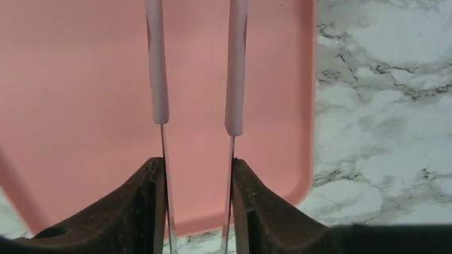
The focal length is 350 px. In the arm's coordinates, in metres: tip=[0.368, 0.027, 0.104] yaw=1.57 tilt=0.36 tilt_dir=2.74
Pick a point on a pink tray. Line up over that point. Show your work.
Pink tray: pixel (9, 5)
Where the gripper would land: (183, 82)
Gap right in the image ≈ -0.091 m
Gap up in the image ≈ 0.053 m
Image right, in the arm's axes = (cos(yaw), sin(yaw)) = (cos(1.57), sin(1.57)) = (0.001, 1.000)
Image up, in the arm's axes = (-sin(yaw), cos(yaw)) = (-1.000, 0.001)
Move = gap right × image right + gap up × image up = -0.091 × (0.001, 1.000) + 0.053 × (-1.000, 0.001) = (-0.053, -0.091) m
Goal = tip + move = (0.368, 0.027) + (-0.053, -0.091) = (0.315, -0.064) m
Length of the move = √((-0.053)² + (-0.091)²) = 0.105 m
Already lined up (within 0.02 m)? 0.105 ≥ 0.02, so no
